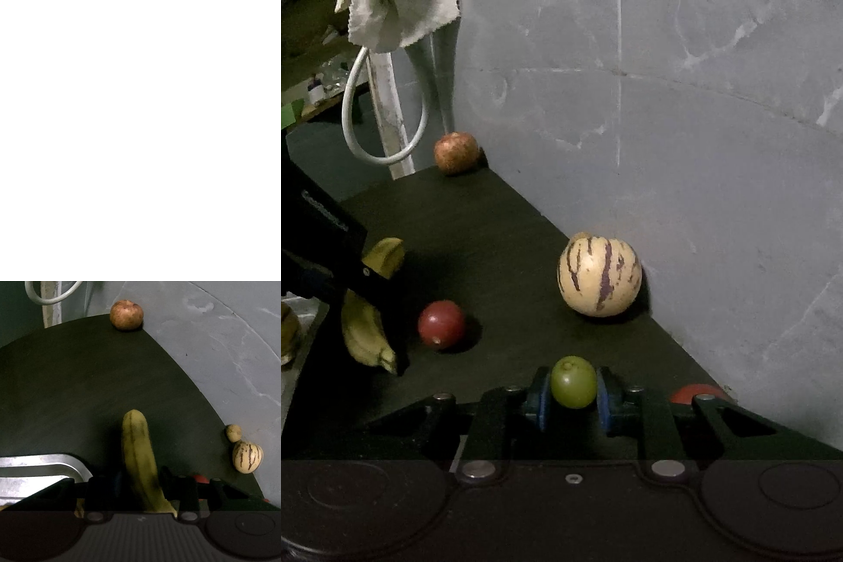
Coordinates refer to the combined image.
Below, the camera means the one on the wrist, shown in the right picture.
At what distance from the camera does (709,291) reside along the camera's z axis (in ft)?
0.514

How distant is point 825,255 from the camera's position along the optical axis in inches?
3.57

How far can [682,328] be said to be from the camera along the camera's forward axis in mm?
187

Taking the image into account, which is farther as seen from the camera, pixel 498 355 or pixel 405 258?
pixel 405 258

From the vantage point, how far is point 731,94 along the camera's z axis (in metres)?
0.101

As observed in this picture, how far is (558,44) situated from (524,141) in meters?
0.120

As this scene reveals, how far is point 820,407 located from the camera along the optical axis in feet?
0.343

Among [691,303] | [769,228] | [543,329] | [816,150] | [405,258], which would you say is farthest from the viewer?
[405,258]

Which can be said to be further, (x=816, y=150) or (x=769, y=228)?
(x=769, y=228)

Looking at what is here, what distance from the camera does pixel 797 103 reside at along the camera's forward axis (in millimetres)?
78

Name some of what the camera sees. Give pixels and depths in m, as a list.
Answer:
- grey wall (743, 173): 0.113 m
- small red fruit (441, 324): 0.180 m
- brownish-red round fruit (456, 152): 0.389 m
- dark tabletop (492, 242): 0.283 m

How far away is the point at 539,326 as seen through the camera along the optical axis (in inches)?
8.14

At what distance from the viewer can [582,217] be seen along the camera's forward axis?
24.9cm

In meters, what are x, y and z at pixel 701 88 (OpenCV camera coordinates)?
(0.059, -0.084, 0.112)

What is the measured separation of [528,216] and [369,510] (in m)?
0.296

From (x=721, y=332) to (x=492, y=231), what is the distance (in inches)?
8.63

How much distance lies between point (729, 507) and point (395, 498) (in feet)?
0.187

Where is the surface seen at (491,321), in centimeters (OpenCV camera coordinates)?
(-4.8, 2.7, 21.2)
